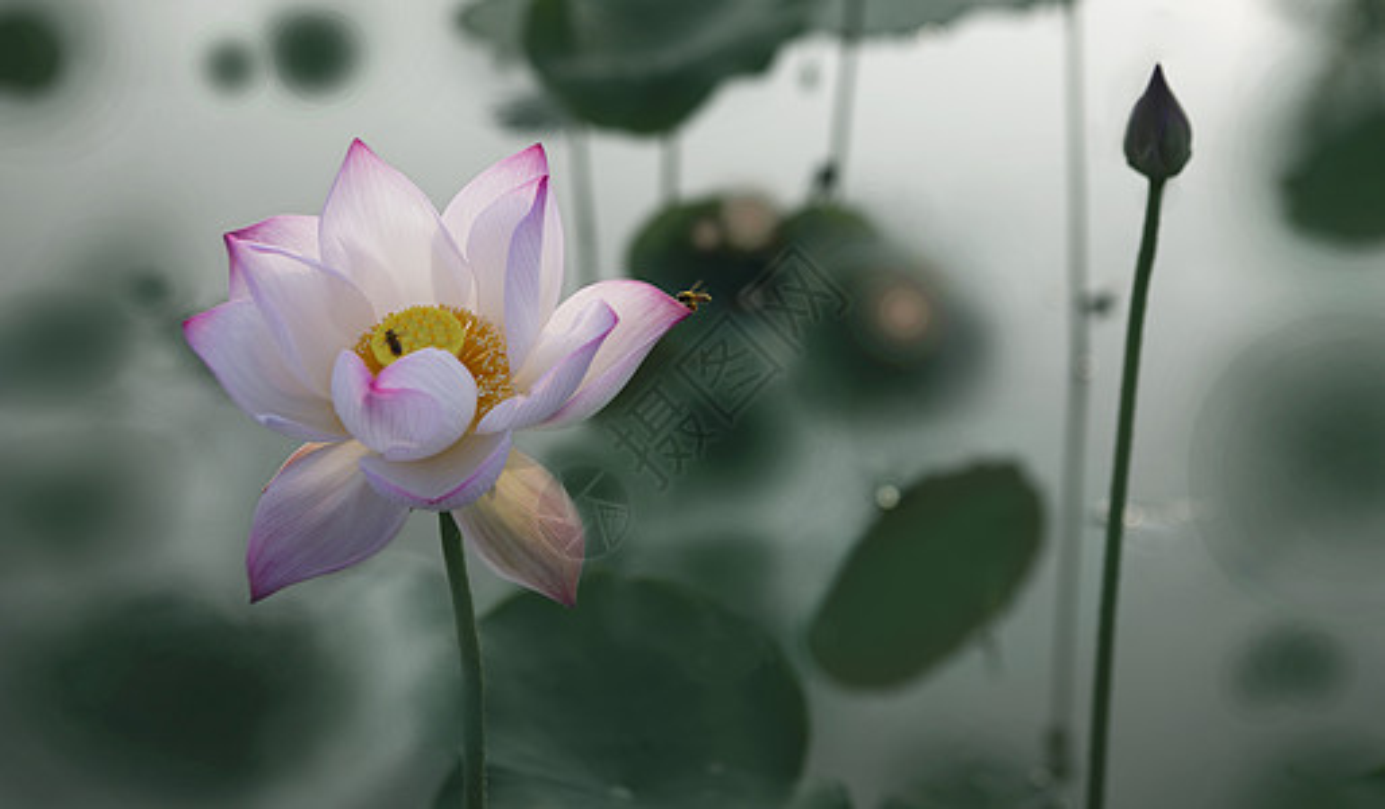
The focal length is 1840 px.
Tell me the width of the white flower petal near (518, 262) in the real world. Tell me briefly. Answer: I'd estimate 1.6 in.
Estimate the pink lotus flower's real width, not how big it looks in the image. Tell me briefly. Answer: Around 7.9 in across.
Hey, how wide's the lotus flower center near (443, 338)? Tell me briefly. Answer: It's about 2.5 in across.
